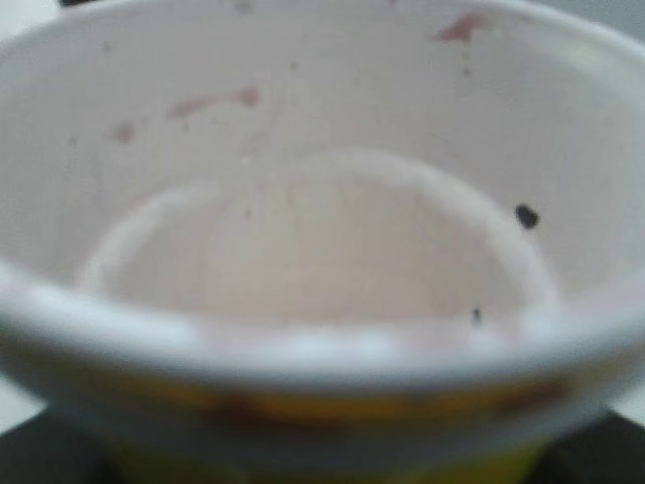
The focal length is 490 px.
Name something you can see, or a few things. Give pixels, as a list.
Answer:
- cup (303,202)

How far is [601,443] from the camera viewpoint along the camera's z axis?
6.3 cm
